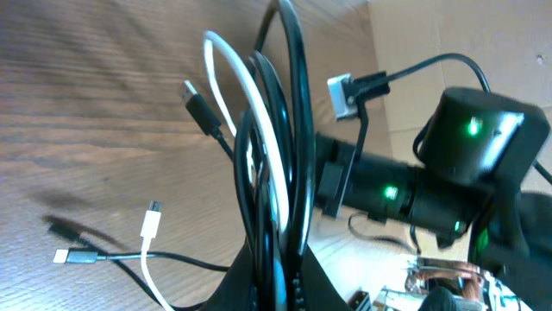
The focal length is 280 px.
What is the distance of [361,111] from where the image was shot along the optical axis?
0.862 feet

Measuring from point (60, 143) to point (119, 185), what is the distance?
62mm

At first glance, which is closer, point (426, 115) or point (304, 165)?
point (304, 165)

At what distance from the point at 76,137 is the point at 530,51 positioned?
2.963 ft

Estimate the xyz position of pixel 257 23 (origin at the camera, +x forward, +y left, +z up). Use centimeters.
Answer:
(46.3, 3.4, 21.9)

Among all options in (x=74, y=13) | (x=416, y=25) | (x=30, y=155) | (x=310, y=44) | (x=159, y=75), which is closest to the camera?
(x=30, y=155)

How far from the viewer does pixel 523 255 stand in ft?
0.629

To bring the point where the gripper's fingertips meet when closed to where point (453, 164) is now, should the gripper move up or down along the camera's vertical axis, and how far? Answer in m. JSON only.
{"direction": "up", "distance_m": 0.027}

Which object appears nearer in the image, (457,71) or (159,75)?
(159,75)

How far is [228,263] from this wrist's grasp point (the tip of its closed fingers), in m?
0.303

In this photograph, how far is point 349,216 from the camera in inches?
25.09

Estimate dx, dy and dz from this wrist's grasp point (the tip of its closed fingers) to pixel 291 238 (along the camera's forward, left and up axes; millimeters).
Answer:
(-24, -4, 13)

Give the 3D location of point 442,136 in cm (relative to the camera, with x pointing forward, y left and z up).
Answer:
(21.1, -12.5, 1.5)

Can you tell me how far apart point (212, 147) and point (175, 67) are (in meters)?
0.107

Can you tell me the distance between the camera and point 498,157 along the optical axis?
0.198 m

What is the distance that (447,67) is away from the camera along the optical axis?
761 mm

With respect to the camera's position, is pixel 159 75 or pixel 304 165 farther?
pixel 159 75

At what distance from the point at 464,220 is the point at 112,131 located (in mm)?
333

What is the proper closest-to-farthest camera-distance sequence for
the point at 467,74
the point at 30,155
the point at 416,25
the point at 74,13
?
the point at 30,155, the point at 74,13, the point at 467,74, the point at 416,25

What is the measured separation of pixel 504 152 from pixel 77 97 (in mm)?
356

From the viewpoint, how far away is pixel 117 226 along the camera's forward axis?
27.4 cm

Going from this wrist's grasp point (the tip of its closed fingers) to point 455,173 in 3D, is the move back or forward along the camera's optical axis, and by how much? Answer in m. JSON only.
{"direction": "forward", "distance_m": 0.116}

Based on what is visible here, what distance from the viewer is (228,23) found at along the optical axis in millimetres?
414

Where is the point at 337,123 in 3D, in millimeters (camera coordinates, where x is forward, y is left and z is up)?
(637, -135, 72)

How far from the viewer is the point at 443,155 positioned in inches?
8.40

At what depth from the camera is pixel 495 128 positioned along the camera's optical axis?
0.190 metres

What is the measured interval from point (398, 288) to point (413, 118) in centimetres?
285.8
